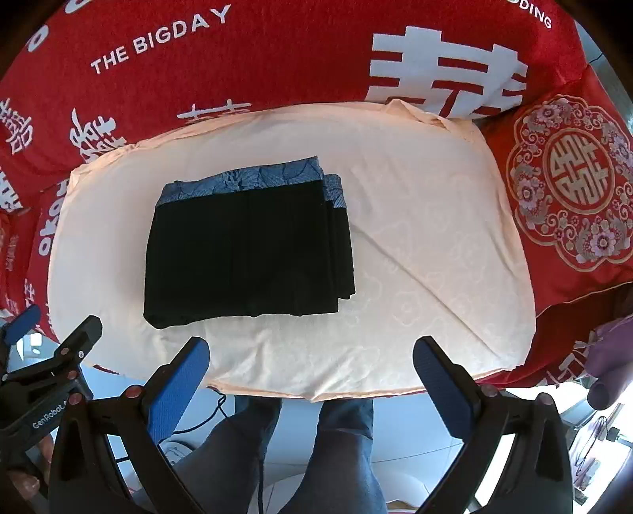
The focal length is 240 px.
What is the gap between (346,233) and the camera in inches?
11.68

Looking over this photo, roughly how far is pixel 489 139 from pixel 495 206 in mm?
161

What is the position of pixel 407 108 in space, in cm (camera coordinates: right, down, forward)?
(17.8, -29.8, 35.6)

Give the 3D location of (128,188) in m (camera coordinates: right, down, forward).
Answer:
(-0.404, -0.176, 0.406)

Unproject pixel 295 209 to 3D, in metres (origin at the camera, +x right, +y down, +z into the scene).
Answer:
(-0.018, -0.069, 0.281)

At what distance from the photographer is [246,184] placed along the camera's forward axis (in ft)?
0.975

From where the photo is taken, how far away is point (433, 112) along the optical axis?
35.8 cm

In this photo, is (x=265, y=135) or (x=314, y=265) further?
(x=265, y=135)

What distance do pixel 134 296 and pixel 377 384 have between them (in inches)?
17.50

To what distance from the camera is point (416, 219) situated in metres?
0.337

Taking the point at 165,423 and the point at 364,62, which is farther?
the point at 364,62

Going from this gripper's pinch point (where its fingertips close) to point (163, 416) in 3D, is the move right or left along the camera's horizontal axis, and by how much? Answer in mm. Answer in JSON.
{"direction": "left", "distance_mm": 56}

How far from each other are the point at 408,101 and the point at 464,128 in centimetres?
13.3

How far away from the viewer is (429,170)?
0.353 metres

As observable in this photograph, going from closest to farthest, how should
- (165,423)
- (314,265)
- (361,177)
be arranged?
(165,423) → (314,265) → (361,177)

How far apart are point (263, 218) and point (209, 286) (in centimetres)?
10.8

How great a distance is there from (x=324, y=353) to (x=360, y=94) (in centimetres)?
43.5

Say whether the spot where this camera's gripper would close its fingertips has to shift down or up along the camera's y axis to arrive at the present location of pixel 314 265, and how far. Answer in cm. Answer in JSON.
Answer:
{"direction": "up", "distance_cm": 4.0}

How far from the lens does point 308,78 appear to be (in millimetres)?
317

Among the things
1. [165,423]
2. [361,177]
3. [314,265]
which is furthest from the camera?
[361,177]

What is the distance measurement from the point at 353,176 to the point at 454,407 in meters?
0.350

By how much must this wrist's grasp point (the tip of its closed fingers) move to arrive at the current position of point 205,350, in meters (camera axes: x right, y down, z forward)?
(-0.054, 0.005, -0.020)

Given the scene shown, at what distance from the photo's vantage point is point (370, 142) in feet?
1.211

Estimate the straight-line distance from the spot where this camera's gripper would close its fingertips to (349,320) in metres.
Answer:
0.203

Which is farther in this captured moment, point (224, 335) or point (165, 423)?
point (224, 335)

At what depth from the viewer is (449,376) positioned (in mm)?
74

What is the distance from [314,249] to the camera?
272 mm
